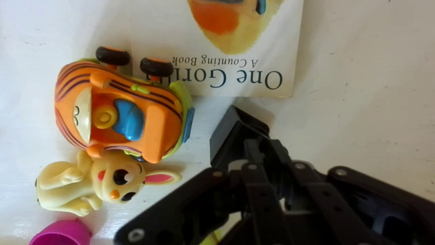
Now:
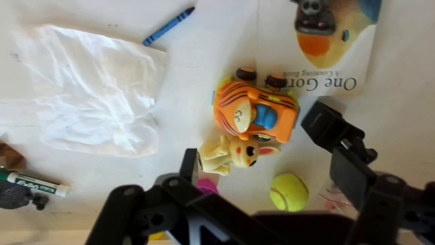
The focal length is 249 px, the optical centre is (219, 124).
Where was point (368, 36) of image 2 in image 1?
[295, 8]
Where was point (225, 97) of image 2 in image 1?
[60, 84]
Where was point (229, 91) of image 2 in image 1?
[66, 75]
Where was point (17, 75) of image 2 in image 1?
out of view
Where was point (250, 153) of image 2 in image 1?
[120, 181]
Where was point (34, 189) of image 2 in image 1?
out of view
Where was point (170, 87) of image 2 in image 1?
[3, 73]
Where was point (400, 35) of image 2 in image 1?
[341, 14]
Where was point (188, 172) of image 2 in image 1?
on the gripper
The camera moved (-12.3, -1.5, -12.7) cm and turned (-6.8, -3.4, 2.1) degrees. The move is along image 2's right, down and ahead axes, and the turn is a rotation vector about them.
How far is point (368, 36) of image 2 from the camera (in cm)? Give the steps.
In image 1: (295, 8)
Lens distortion: small
Corrected for the turn = (295, 8) rotated by (6.8, 3.4, -2.1) degrees = (312, -37)
Disparity in y = -37 - 36 = -73 px
Pixels from centre = -37 - 124 = -161 px
Depth = (focal length × move down - pixels from centre × move ahead) / disparity = (249 × (-1.5) - (-161) × (-12.7)) / (-73) = (-373.5 - 2044.7) / (-73) = -2418.2 / (-73) = 33.1 cm
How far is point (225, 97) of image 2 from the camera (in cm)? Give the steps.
In image 1: (60, 84)
Lens distortion: small
Corrected for the turn = (60, 84) rotated by (6.8, 3.4, -2.1) degrees = (75, 61)
Disparity in x = 75 - 225 = -150 px
Pixels from centre = 75 - 219 = -144 px
Depth = (focal length × move right - pixels from centre × move ahead) / disparity = (249 × (-12.3) - (-144) × (-12.7)) / (-150) = (-3062.7 - 1828.8) / (-150) = -4891.5 / (-150) = 32.6 cm
